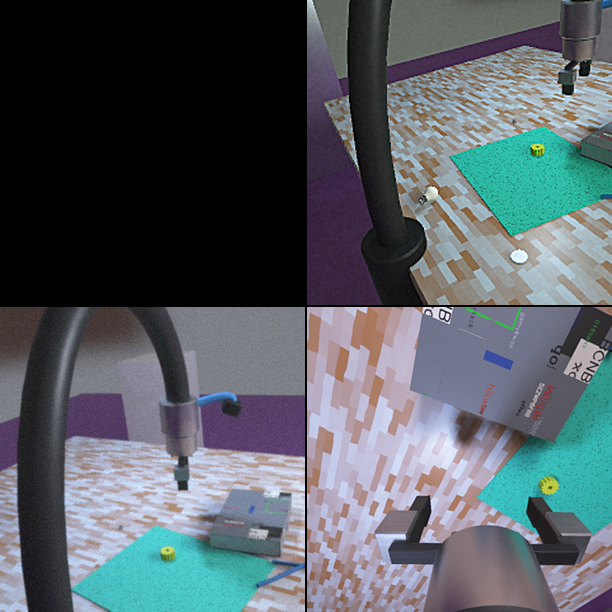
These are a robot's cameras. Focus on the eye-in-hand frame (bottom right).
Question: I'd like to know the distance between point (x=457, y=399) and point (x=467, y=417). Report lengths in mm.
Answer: 41 mm.

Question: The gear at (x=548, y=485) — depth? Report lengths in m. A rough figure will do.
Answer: 0.22 m.

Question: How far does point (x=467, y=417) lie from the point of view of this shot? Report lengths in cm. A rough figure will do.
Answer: 21 cm.

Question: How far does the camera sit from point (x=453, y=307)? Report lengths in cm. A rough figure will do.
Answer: 15 cm.

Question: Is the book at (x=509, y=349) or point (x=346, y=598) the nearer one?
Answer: The book at (x=509, y=349).

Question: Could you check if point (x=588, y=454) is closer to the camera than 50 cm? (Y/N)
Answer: Y.

